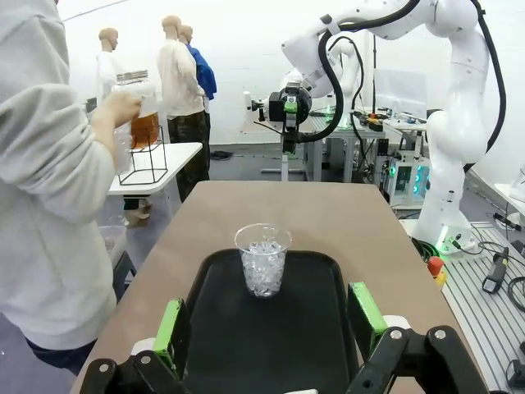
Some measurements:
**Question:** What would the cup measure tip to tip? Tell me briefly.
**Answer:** Probably 12.2cm.

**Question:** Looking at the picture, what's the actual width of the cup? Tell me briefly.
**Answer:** Close to 7.2cm.

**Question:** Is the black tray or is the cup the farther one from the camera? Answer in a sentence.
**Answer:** The cup is farther.

